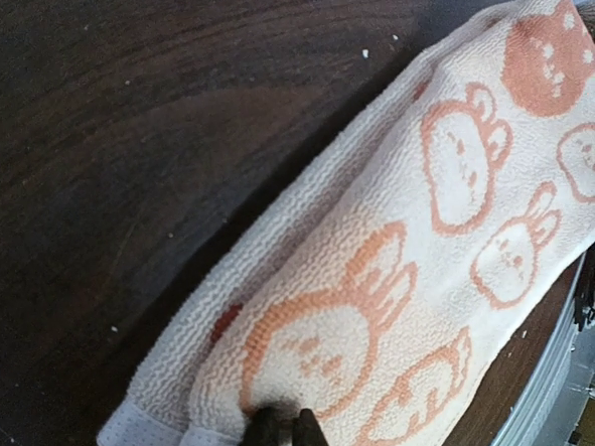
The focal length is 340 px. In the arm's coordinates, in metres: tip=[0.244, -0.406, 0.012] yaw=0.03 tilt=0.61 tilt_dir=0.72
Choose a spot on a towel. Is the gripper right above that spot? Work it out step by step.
Towel: pixel (365, 305)
Spot straight below the gripper: (285, 423)
Offset right in the image ~ 0.019 m
Offset up in the image ~ 0.037 m
Image right, in the arm's axes = (cos(yaw), sin(yaw)) = (cos(0.03), sin(0.03)) = (1.000, 0.030)
Image up, in the arm's axes = (-sin(yaw), cos(yaw)) = (-0.030, 1.000)
Move = offset right * image right + offset up * image up = 0.019 * (1.000, 0.030) + 0.037 * (-0.030, 1.000) = (0.018, 0.038) m
New position = tip + move = (0.244, -0.406) + (0.018, 0.038) = (0.262, -0.368) m
Length of the move = sqrt(0.018**2 + 0.038**2) = 0.042 m
Lined up (within 0.02 m)? 0.042 >= 0.02, so no
